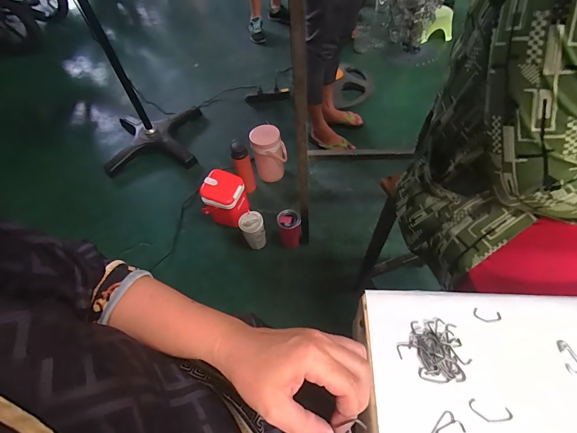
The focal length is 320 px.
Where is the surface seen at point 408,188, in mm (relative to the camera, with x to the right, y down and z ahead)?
(239, -56, 652)

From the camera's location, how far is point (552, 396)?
13.79 inches

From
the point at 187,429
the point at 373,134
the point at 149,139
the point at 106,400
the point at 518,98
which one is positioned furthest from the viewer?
the point at 373,134

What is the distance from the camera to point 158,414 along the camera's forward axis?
0.23 m

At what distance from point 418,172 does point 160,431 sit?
56.9cm

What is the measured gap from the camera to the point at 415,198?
2.062 feet

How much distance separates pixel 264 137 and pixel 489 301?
1242 mm

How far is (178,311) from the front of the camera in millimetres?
301

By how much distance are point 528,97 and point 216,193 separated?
1.15 metres

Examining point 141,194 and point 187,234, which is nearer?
point 187,234

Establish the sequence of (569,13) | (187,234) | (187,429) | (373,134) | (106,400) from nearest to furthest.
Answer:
(106,400) → (187,429) → (569,13) → (187,234) → (373,134)

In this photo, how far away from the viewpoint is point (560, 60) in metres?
0.33

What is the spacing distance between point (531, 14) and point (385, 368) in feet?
1.32

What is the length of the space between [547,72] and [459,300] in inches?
10.63

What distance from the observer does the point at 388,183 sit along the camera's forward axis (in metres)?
0.77

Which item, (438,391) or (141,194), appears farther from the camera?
(141,194)

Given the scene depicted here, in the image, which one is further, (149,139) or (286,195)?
(149,139)

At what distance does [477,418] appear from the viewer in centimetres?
34.1

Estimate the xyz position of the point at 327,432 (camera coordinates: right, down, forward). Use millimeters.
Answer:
(30, 165, 249)

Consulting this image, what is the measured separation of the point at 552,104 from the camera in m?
0.35

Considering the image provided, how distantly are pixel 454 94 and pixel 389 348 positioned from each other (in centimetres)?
41.1

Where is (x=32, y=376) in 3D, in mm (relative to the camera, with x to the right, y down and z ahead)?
(-130, 81, 163)

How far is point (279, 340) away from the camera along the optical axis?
0.851 ft
